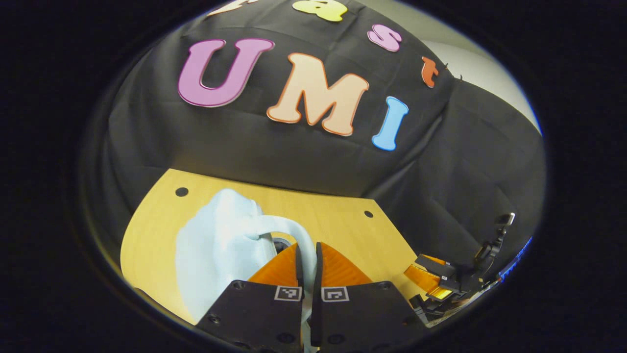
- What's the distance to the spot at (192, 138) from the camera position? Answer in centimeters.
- 42.2 centimeters
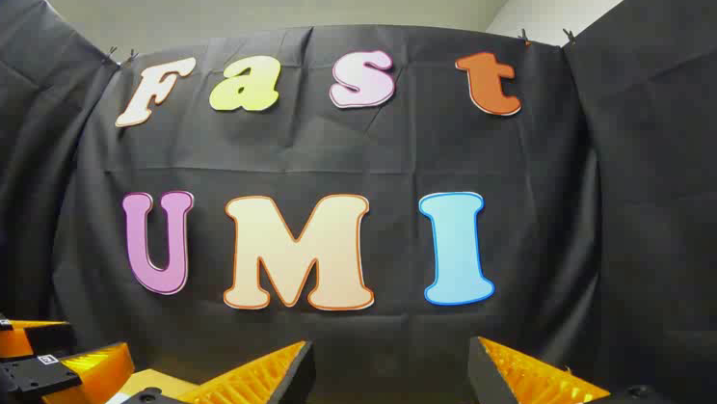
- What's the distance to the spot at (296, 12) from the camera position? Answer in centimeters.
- 210.2 centimeters
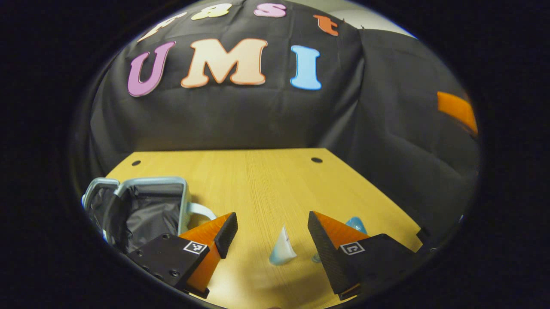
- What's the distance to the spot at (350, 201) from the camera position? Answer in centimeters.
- 33.6 centimeters
